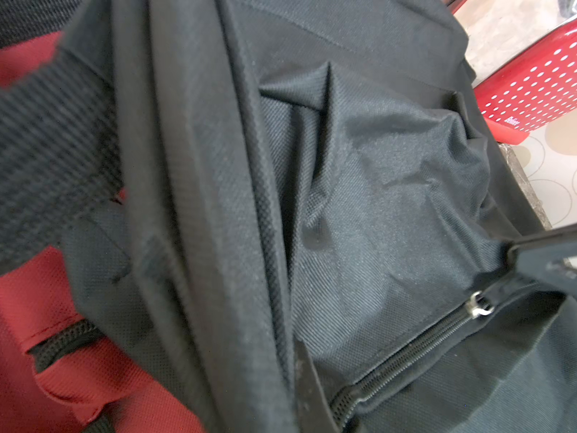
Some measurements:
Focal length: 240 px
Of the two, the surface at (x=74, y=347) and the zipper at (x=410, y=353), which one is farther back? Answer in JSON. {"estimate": "zipper at (x=410, y=353)"}
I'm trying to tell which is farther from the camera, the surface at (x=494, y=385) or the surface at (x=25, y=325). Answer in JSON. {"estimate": "surface at (x=494, y=385)"}
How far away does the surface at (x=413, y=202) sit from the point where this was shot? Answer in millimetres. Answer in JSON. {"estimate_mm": 141}
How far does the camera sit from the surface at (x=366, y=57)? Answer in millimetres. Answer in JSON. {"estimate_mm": 149}
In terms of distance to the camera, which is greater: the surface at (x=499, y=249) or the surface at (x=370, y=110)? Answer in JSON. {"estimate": "surface at (x=499, y=249)"}
